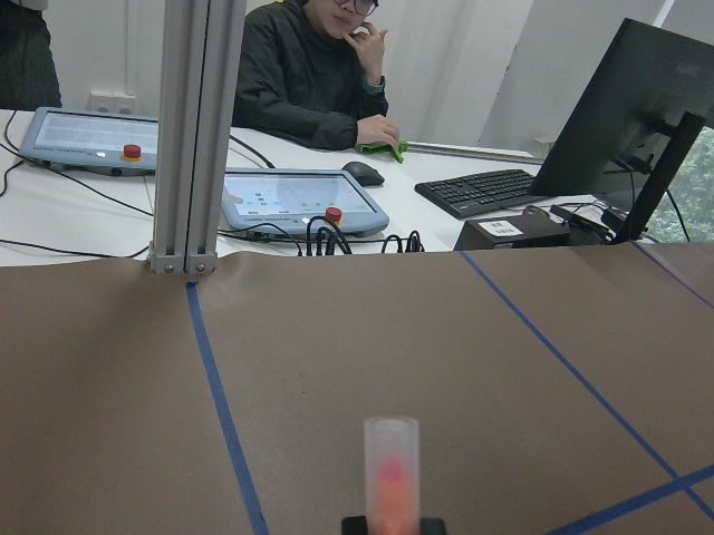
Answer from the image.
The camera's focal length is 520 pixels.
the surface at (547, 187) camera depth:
96.0 cm.
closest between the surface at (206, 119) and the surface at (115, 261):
The surface at (206, 119).
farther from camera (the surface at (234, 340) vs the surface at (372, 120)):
The surface at (372, 120).
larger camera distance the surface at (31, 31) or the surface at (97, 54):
The surface at (97, 54).
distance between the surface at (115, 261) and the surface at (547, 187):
74.7 cm.
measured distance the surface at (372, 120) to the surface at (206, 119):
87.9 cm.
